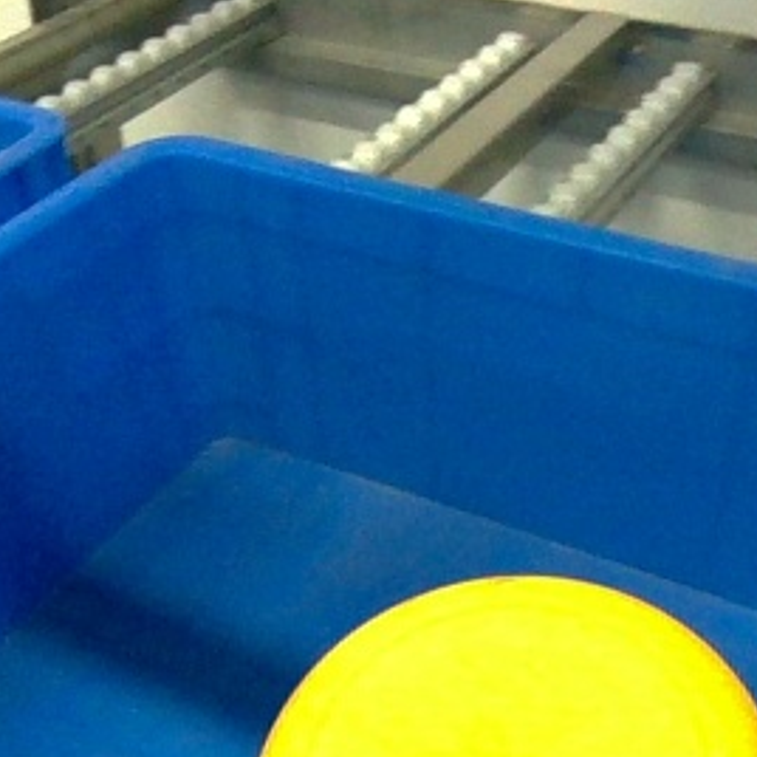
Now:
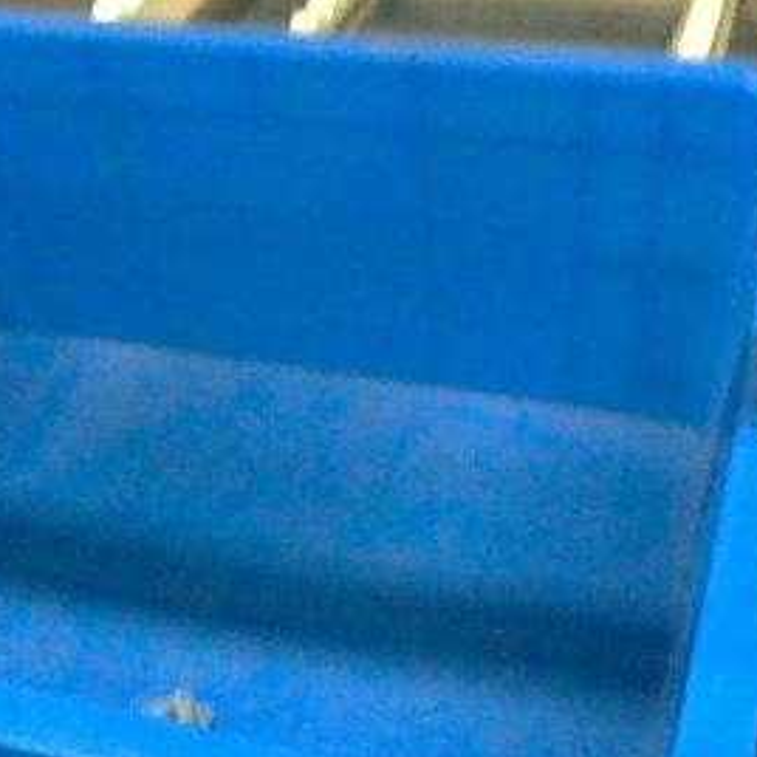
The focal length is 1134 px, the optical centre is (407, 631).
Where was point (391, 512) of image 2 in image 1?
hidden
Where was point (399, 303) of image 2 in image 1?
[686, 507]
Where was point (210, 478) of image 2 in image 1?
hidden
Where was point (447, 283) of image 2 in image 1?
[743, 499]
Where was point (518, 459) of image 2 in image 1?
out of view
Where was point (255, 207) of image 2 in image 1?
[558, 392]
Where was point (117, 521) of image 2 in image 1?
hidden
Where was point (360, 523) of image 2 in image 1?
hidden
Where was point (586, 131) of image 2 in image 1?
out of view
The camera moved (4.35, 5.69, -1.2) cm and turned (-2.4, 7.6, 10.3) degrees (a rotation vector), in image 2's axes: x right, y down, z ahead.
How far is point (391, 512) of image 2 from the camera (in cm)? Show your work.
Same point in image 1: hidden, so can't triangulate
Depth by eye ≈ 47.9 cm
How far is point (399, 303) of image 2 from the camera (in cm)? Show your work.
Same point in image 1: (686, 507)
Lens distortion: small
Without the rotation = (686, 507) rotated by (2.4, -7.6, -10.3) degrees = (502, 428)
Parallax in y = 428 - 303 = 125 px
Pixels from centre = 428 - 631 = -203 px
Depth = (focal length × move down - pixels from centre × move ahead) / parallax = (1134 × 5.69 - (-203) × (-1.2)) / 125 = (6452.46 - 243.6) / 125 = 6208.86 / 125 = 49.7 cm
